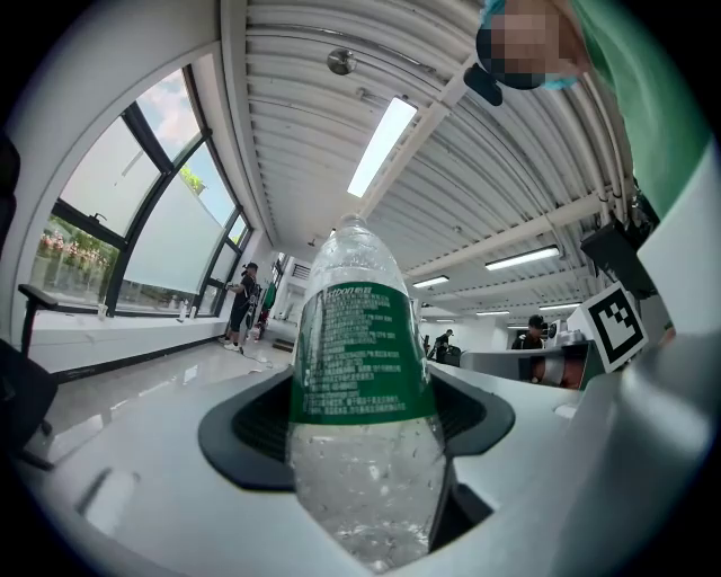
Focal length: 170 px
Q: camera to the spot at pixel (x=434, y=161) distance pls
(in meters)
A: 1.467 m
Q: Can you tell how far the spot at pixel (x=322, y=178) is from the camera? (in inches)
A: 83.4 in
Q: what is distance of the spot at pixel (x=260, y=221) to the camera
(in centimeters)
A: 321.2 cm
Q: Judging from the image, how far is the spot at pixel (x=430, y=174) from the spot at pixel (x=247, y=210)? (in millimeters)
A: 3157 mm
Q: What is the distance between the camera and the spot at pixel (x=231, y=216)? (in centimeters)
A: 253.6 cm
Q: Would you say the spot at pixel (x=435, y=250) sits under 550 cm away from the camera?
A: yes
